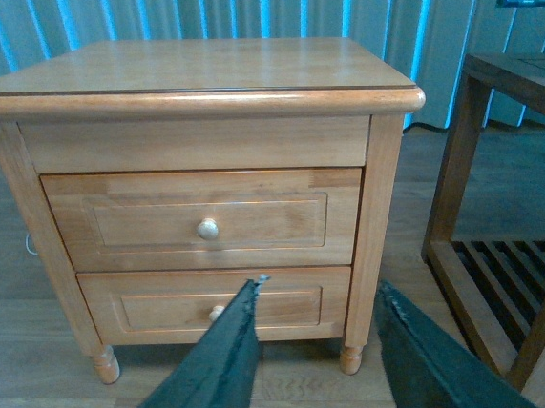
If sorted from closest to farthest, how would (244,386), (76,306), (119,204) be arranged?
(244,386), (119,204), (76,306)

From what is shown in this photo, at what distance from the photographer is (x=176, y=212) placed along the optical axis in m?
0.463

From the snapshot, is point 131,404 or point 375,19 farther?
point 375,19

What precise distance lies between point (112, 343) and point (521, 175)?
1.378 meters

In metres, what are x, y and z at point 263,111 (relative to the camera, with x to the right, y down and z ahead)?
(-0.009, -0.094, 0.385)

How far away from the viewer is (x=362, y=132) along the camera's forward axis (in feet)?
1.350

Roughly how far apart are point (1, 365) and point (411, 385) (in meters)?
0.851

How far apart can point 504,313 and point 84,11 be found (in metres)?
1.699

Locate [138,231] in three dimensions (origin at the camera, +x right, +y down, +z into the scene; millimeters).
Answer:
(-167, 34, 476)

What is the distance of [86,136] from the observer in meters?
0.406

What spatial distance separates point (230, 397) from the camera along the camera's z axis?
6.7cm

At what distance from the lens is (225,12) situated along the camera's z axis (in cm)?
147.9

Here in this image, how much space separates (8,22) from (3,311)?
1.237m

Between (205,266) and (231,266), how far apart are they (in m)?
0.034

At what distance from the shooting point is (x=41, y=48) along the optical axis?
153.2 cm

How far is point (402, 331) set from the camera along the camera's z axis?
80 mm

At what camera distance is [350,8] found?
4.809 ft

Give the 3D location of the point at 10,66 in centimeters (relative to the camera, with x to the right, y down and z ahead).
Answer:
(-108.3, -57.1, 157.5)

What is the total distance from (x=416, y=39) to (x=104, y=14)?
125.4 cm

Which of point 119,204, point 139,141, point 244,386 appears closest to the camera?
point 244,386

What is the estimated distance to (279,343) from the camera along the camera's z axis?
71.6cm

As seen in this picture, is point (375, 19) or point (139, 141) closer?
point (139, 141)

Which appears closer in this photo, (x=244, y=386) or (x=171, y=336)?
(x=244, y=386)
